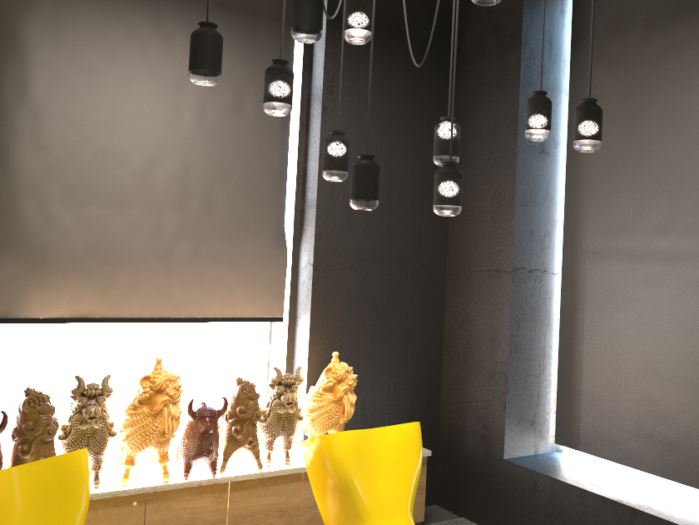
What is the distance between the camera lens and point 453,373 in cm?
527

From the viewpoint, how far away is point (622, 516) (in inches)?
158

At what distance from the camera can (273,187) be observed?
4.89m

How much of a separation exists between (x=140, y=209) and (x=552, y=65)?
9.45 feet

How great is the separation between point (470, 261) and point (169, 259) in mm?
2044

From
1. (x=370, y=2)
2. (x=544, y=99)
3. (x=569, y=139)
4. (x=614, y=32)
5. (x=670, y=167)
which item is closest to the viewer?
(x=370, y=2)

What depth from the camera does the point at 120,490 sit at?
3.81 meters

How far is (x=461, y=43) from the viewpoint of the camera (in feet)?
17.5

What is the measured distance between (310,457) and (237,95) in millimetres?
2324

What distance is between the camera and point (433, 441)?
17.6ft

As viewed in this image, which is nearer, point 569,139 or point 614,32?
point 614,32

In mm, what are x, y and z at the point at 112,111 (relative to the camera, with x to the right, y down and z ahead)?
(-1389, -888, 4338)

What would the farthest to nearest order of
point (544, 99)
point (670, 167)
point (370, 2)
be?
point (670, 167)
point (544, 99)
point (370, 2)

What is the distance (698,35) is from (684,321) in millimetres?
1654

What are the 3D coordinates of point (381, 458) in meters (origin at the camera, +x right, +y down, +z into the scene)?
(0.17, 1.01, 3.87)

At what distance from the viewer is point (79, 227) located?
168 inches

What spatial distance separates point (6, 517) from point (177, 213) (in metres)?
2.12

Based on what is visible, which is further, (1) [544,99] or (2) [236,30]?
(2) [236,30]

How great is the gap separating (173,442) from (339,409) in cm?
107

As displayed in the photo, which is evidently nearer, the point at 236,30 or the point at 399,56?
the point at 236,30

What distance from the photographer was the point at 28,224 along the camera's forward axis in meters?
4.11

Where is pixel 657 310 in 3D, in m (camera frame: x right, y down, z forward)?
(1.83, 0.28, 4.33)

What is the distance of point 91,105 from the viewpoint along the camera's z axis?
4271 millimetres
